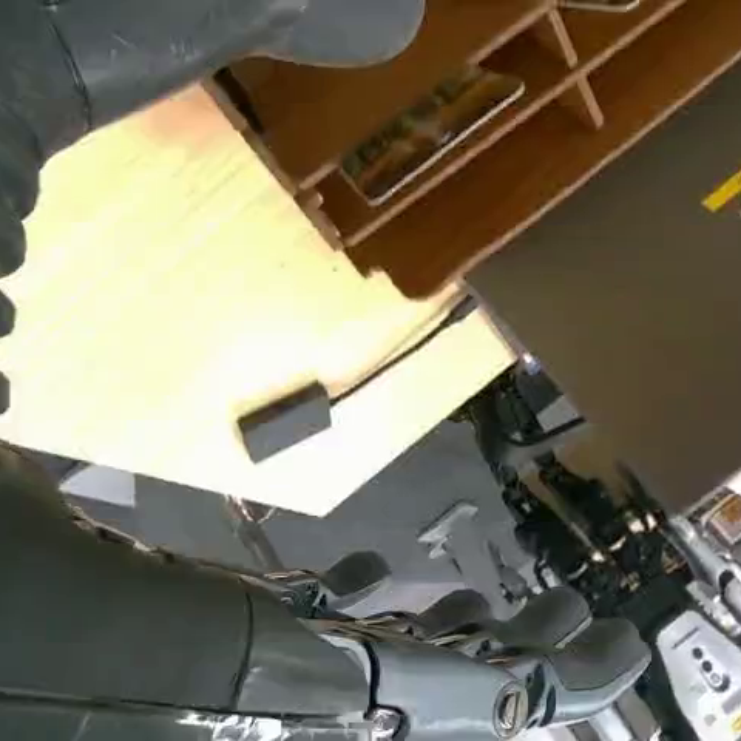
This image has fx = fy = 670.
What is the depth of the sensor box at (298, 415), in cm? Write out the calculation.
Actual span ≈ 7.1 cm
Endpoints: (244, 442), (331, 400)
Apparent span = sqrt((331 - 244)^2 + (442 - 400)^2) = 97 px
Distance from the camera = focal length * actual span / apparent span = 670 * 7.1 / 97 = 49.0 cm
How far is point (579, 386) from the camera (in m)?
0.387
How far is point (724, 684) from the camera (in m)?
1.800
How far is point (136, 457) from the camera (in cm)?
44.8
